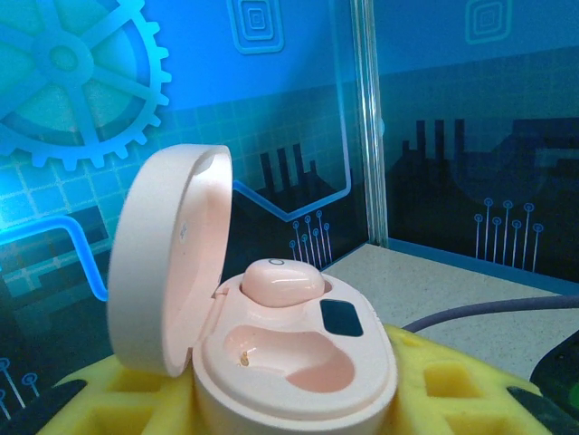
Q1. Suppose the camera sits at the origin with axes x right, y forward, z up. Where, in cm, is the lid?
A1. (-1.6, 4.6, -0.4)

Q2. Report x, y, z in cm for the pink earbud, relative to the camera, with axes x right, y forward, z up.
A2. (-0.3, 8.2, -1.5)

